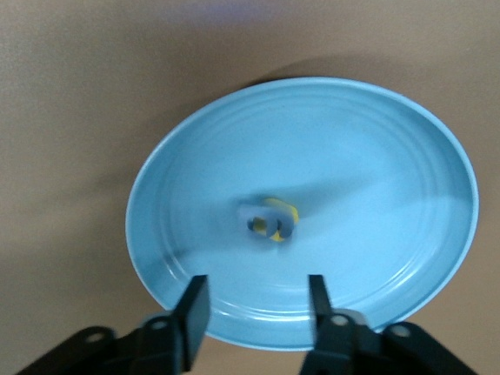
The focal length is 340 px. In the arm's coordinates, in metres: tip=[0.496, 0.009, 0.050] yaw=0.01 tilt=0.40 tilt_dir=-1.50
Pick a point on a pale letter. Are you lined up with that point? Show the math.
Pale letter: pixel (258, 219)
Spot straight below the gripper: (259, 229)
Error right in the picture ~ 0.000 m
Error up in the picture ~ 0.006 m
Picture right, in the arm's axes = (cos(yaw), sin(yaw)) = (cos(0.01), sin(0.01)) = (1.000, 0.010)
Picture up, in the arm's axes = (-sin(yaw), cos(yaw)) = (-0.010, 1.000)
Move = error right * picture right + error up * picture up = 0.000 * (1.000, 0.010) + 0.006 * (-0.010, 1.000) = (0.000, 0.006) m
New position = tip + move = (0.496, 0.009) + (0.000, 0.006) = (0.496, 0.015) m
Length of the move = sqrt(0.000**2 + 0.006**2) = 0.006 m
Lined up (within 0.02 m)? 0.006 < 0.02, so yes
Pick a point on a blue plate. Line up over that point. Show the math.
Blue plate: pixel (391, 175)
Spot straight below the gripper: (259, 229)
Error right in the picture ~ 0.077 m
Error up in the picture ~ 0.032 m
Picture right, in the arm's axes = (cos(yaw), sin(yaw)) = (cos(0.01), sin(0.01)) = (1.000, 0.010)
Picture up, in the arm's axes = (-sin(yaw), cos(yaw)) = (-0.010, 1.000)
Move = error right * picture right + error up * picture up = 0.077 * (1.000, 0.010) + 0.032 * (-0.010, 1.000) = (0.077, 0.033) m
New position = tip + move = (0.496, 0.009) + (0.077, 0.033) = (0.573, 0.042) m
Length of the move = sqrt(0.077**2 + 0.033**2) = 0.084 m
Lined up already (within 0.02 m)? 0.084 >= 0.02, so no
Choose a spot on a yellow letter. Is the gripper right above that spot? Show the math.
Yellow letter: pixel (280, 215)
Spot straight below the gripper: (259, 229)
Error right in the picture ~ 0.013 m
Error up in the picture ~ 0.011 m
Picture right, in the arm's axes = (cos(yaw), sin(yaw)) = (cos(0.01), sin(0.01)) = (1.000, 0.010)
Picture up, in the arm's axes = (-sin(yaw), cos(yaw)) = (-0.010, 1.000)
Move = error right * picture right + error up * picture up = 0.013 * (1.000, 0.010) + 0.011 * (-0.010, 1.000) = (0.013, 0.011) m
New position = tip + move = (0.496, 0.009) + (0.013, 0.011) = (0.509, 0.020) m
Length of the move = sqrt(0.013**2 + 0.011**2) = 0.017 m
Lined up (within 0.02 m)? 0.017 < 0.02, so yes
